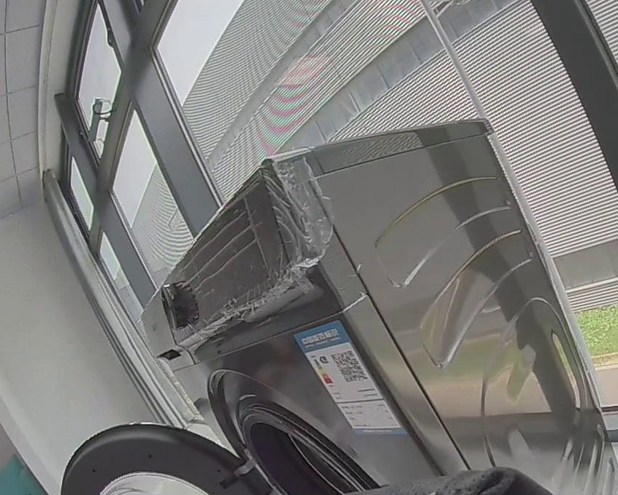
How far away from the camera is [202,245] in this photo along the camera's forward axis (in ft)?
1.333

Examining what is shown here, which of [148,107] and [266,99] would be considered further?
[148,107]

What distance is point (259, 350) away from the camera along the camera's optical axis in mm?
389

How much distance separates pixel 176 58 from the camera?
1.660 metres

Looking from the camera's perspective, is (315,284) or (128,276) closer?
(315,284)

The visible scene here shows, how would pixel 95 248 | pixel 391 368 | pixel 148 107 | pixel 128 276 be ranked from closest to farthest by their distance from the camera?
pixel 391 368 < pixel 148 107 < pixel 128 276 < pixel 95 248

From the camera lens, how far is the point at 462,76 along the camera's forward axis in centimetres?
75.5

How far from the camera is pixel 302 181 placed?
29.6cm

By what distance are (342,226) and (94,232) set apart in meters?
3.945

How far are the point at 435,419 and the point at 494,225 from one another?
270 millimetres

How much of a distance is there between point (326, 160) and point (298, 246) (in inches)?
3.13

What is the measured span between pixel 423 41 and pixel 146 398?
392.8cm

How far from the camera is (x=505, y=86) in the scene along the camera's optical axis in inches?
27.21

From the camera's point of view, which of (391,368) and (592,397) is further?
(592,397)

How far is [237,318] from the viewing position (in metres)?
0.384

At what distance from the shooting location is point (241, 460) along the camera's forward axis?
2.185 feet

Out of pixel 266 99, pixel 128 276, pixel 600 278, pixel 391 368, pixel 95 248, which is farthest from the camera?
pixel 95 248

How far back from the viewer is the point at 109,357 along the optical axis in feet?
12.103

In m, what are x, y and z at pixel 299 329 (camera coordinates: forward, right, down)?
(0.321, -0.010, 0.068)

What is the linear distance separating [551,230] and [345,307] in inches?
25.73

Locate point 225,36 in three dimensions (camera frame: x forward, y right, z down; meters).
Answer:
(1.357, -0.337, -0.756)

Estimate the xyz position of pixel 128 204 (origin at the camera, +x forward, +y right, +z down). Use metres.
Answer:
(2.734, -1.280, -0.315)

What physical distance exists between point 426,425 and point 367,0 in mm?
973
